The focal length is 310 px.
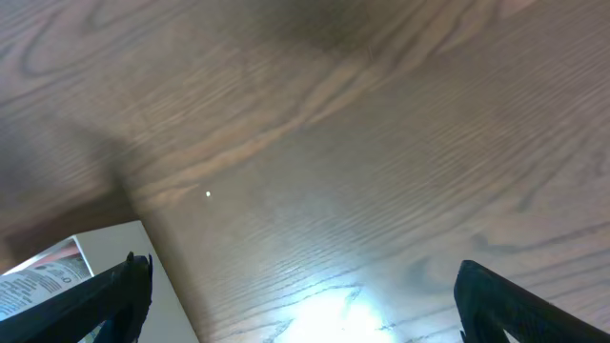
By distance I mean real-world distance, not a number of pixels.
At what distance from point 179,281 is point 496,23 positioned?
1.449 feet

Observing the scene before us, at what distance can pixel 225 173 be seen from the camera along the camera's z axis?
0.35 metres

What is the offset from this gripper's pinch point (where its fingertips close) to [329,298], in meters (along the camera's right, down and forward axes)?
(0.029, 0.104, 0.238)

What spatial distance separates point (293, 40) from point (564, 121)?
11.26 inches

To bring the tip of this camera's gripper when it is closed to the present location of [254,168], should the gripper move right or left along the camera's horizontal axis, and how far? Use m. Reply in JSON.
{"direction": "left", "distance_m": 0.054}

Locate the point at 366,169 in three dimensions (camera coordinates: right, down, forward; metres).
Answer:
(0.068, -0.001, 0.328)

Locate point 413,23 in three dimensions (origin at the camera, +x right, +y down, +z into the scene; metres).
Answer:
(0.116, -0.154, 0.321)

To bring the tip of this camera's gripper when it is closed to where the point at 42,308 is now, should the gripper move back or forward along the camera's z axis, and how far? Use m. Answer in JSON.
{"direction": "back", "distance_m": 0.031}

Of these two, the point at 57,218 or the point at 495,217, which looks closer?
the point at 495,217

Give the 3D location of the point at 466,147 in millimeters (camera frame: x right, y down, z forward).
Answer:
(167, -23, 312)

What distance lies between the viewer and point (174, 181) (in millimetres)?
362

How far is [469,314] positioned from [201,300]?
1.095 ft

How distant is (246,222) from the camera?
0.35 m

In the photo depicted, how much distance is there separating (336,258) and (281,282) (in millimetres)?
67

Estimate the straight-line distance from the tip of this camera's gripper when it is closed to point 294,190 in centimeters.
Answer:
24.5

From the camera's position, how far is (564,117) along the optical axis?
11.75 inches

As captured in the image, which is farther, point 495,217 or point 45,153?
point 45,153

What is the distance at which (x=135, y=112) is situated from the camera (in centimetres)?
37.0

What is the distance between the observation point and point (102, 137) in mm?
377

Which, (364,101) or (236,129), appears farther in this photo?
(236,129)

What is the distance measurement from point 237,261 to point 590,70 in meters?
0.41

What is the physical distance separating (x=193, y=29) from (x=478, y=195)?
363mm

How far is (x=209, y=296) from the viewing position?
35.5 cm

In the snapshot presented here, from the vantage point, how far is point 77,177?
0.38 metres

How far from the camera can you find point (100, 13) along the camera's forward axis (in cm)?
37.8
